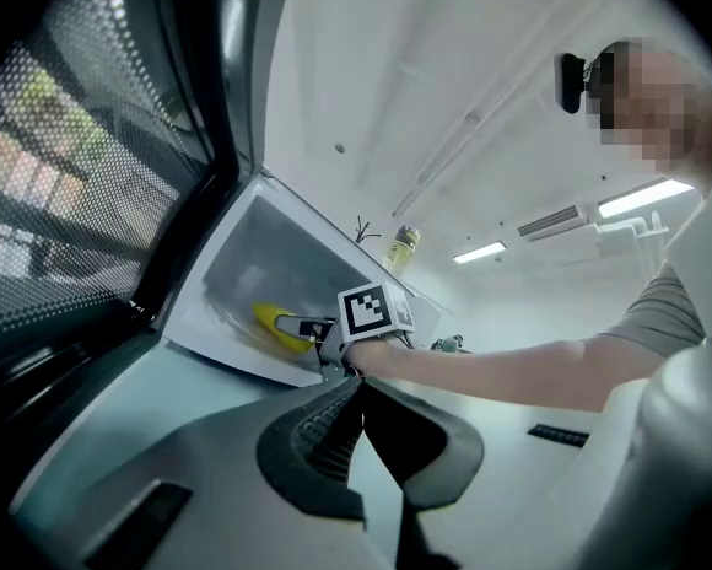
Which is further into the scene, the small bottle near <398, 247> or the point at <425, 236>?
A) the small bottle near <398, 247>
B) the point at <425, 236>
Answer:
B)
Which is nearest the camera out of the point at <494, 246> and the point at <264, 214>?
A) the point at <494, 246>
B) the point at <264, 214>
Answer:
B)
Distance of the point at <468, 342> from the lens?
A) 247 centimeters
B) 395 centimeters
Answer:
B)
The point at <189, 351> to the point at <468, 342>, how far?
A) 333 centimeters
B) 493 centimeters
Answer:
B)
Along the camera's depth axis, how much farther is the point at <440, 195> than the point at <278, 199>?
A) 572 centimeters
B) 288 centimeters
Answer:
B)
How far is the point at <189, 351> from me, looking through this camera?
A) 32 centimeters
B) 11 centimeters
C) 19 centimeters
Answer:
C)
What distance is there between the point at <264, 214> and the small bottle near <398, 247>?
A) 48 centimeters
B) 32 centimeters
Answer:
B)
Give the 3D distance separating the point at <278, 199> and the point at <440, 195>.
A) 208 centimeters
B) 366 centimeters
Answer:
B)
